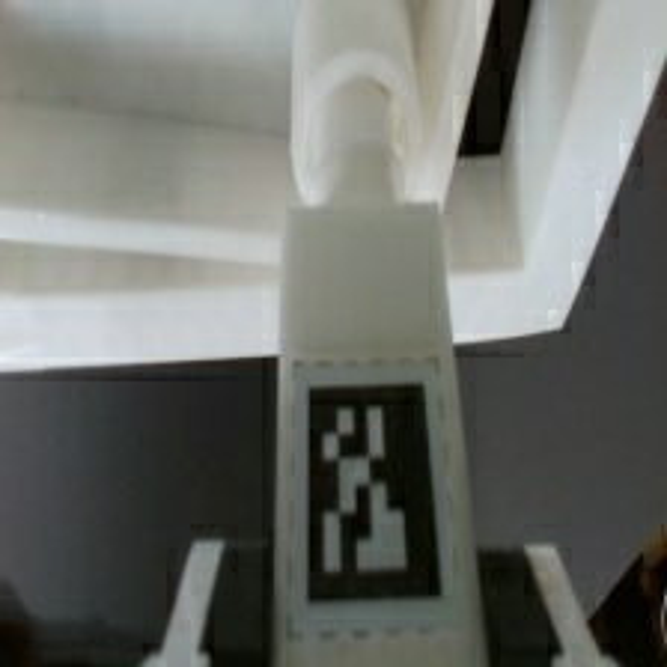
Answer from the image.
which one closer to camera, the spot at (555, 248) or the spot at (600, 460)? the spot at (555, 248)
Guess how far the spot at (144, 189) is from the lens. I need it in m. 0.129 metres
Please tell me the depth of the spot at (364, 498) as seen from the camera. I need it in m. 0.073 metres
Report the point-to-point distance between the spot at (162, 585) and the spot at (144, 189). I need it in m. 0.227 metres
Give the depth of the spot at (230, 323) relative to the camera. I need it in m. 0.146 metres
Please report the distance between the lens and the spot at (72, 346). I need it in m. 0.147 metres
